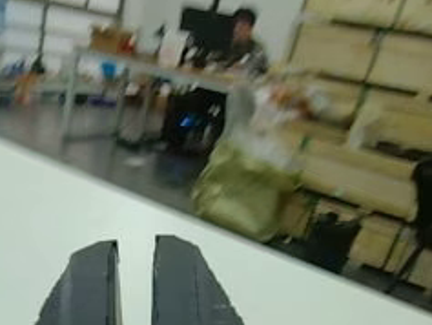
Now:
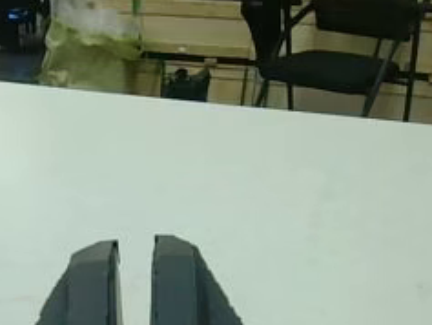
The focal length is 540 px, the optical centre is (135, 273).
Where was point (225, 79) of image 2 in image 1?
[376, 232]
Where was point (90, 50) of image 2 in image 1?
[249, 174]
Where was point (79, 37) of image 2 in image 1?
[242, 160]
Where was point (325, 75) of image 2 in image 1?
out of view
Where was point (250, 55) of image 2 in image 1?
[409, 216]
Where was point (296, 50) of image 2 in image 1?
out of view
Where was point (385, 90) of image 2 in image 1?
out of view
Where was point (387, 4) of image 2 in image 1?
out of view
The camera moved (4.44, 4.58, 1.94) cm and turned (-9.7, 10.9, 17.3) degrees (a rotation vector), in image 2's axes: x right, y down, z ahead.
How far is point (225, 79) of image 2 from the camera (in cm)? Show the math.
Match in image 1: (376, 232)
Lens distortion: small
Corrected for the turn = (376, 232) rotated by (9.7, -10.9, -17.3) degrees = (233, 90)
Disparity in y = 90 - 79 = 11 px
Pixels from centre = 90 - 273 = -183 px
Depth = (focal length × move down - pixels from centre × move ahead) / disparity = (540 × 4.58 - (-183) × 1.94) / 11 = (2473.2 - (-355.02)) / 11 = 2828.22 / 11 = 257.1 cm
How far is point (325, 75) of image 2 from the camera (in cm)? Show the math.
Match in image 1: out of view, so can't triangulate
Estimated depth ≈ 202.5 cm
